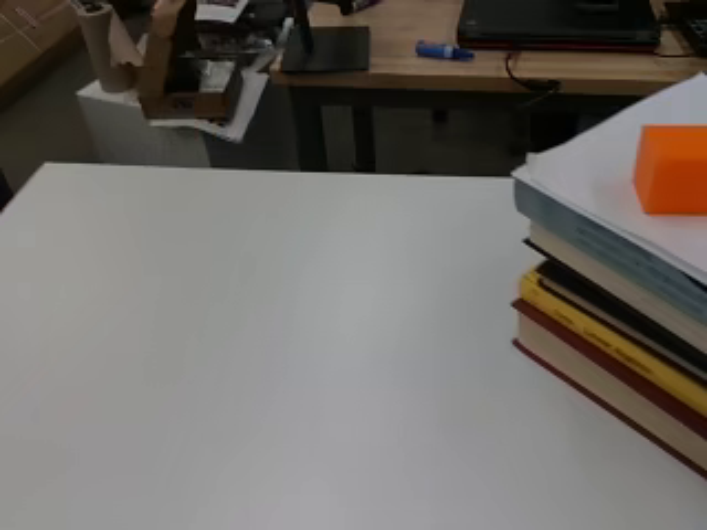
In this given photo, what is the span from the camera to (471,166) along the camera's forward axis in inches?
89.85

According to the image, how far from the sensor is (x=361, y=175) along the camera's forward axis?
2.550 feet

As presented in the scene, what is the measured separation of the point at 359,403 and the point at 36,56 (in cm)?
311.0

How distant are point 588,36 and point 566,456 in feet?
3.084

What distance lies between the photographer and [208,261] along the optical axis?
679mm

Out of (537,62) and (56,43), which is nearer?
(537,62)

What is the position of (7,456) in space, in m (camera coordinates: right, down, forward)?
(-0.268, 0.147, 0.520)

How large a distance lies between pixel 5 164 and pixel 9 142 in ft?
0.540

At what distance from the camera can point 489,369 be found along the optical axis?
55.0cm

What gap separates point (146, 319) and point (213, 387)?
0.113m

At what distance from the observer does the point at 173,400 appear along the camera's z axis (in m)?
0.549

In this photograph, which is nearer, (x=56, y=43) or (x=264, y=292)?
(x=264, y=292)

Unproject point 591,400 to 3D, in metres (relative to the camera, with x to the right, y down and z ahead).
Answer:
(0.181, 0.105, 0.521)

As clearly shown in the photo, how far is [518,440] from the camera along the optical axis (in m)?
0.499

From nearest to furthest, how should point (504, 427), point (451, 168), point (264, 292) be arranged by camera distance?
point (504, 427) < point (264, 292) < point (451, 168)

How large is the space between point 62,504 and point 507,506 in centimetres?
31.4

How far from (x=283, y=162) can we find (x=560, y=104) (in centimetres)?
88.5

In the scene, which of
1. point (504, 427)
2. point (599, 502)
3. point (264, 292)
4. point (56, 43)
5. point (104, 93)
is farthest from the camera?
point (56, 43)

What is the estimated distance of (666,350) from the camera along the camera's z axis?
461mm

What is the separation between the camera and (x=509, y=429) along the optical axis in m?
0.507

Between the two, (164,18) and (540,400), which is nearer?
(540,400)

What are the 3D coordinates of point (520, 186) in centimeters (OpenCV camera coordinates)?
(11.5, -5.5, 47.4)

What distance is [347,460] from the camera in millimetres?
496
